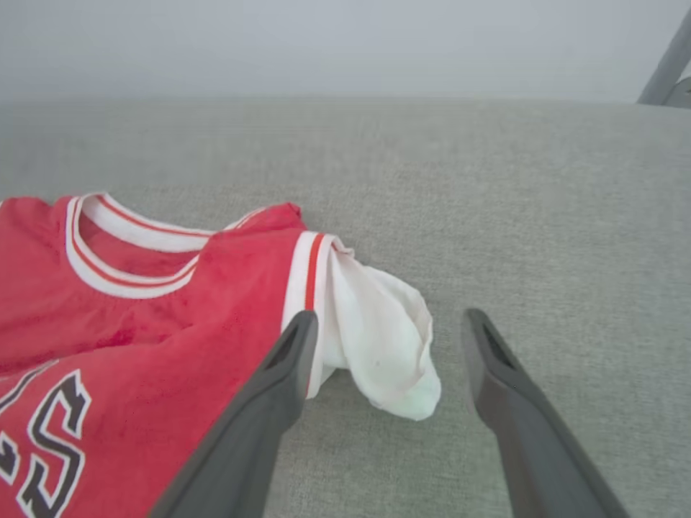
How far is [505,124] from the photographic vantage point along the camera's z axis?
0.269 meters

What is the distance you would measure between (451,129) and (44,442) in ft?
0.970

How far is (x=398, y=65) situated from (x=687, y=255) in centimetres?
34.4

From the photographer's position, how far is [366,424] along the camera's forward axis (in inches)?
6.87

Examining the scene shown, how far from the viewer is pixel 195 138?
0.307 meters

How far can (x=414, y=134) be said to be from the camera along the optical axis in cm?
27.4

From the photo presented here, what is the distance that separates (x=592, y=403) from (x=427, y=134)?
20.8cm

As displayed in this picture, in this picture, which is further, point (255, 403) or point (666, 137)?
point (666, 137)

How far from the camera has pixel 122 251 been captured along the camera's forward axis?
24.1cm

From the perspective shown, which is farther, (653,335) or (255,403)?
(653,335)

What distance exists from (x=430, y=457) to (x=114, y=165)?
0.314 meters

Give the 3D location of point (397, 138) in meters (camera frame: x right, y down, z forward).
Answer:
(0.040, -0.093, 0.273)

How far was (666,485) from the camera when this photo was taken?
14.2 centimetres

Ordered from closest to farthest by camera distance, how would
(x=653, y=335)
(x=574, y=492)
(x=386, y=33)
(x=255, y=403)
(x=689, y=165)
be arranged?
(x=574, y=492), (x=255, y=403), (x=653, y=335), (x=689, y=165), (x=386, y=33)

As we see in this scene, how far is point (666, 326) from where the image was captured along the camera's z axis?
0.173 meters

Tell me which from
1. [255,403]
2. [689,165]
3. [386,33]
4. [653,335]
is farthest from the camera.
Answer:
[386,33]

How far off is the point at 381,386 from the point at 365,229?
10.9 cm

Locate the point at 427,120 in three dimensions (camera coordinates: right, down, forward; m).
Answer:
(0.066, -0.112, 0.282)

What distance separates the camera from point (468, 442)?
164 mm

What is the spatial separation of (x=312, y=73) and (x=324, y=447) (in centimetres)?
41.7

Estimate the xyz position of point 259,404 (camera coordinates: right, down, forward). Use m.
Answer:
(-0.018, 0.030, 0.075)

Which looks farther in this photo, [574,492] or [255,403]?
[255,403]

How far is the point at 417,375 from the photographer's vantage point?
0.145 metres
